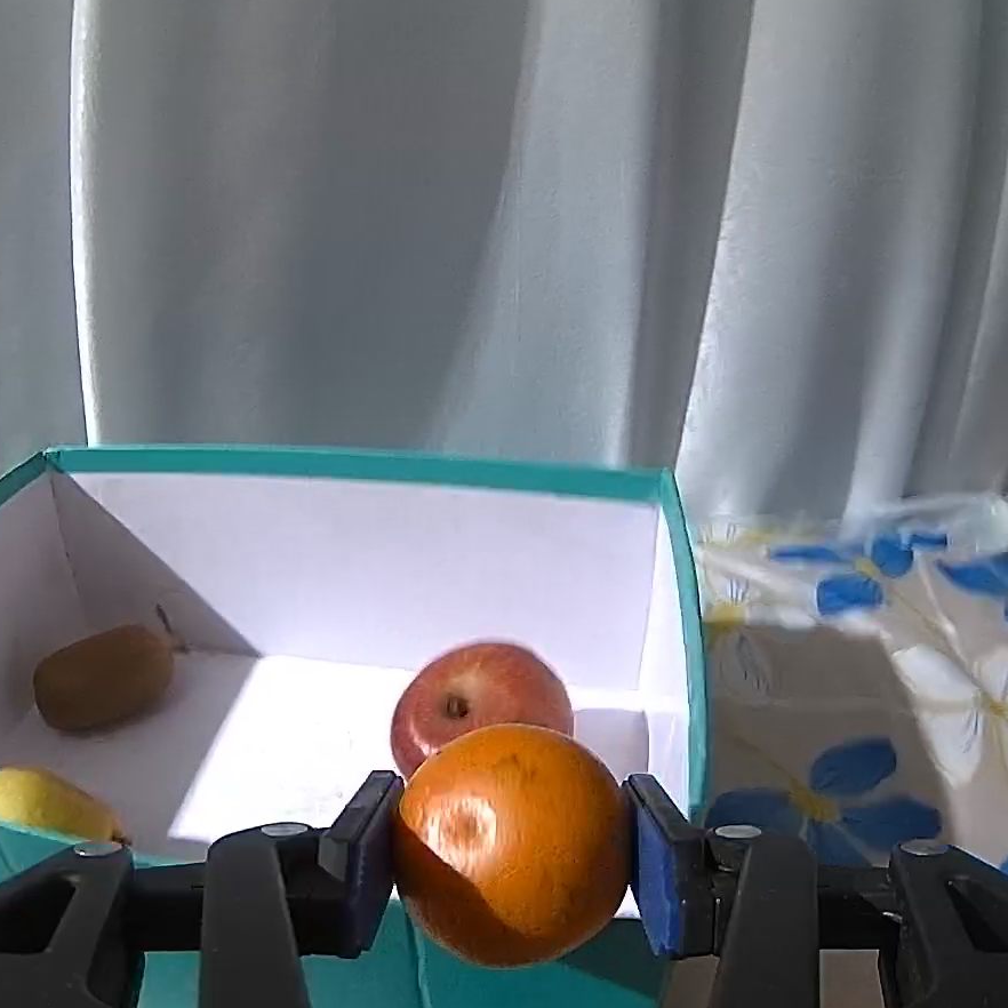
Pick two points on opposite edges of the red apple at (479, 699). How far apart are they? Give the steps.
Physical size ≈ 6.2 cm
Endpoints: (392, 723), (559, 679)
Size in pixels = √((559 - 392)² + (723 - 679)²) = 173 px
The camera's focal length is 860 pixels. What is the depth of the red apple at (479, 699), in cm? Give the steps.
Distance from the camera = focal length · physical size / size in pixels = 860 · 6.2 / 173 = 30.8 cm
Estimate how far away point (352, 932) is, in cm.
9.4
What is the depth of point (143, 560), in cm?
37.8
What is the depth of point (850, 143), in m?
0.379
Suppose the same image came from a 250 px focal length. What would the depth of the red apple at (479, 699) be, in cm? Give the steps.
Distance from the camera = focal length · physical size / size in pixels = 250 · 6.2 / 173 = 9.0 cm
